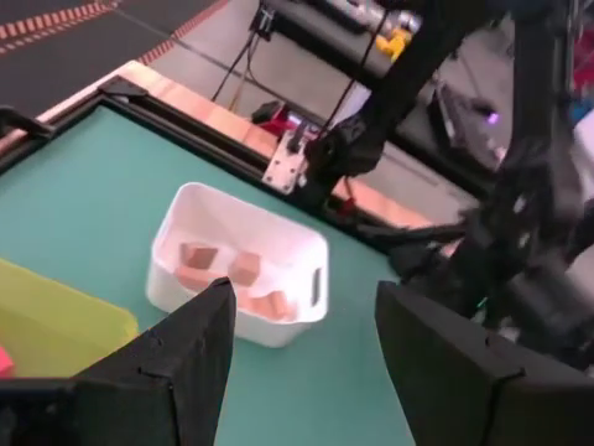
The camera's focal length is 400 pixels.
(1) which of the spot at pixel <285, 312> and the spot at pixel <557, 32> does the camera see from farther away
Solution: The spot at pixel <285, 312> is farther.
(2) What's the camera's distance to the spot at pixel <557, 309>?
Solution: 35.8 centimetres or so.
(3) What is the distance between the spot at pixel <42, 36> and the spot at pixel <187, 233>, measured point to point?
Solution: I'd say 213.6 centimetres.
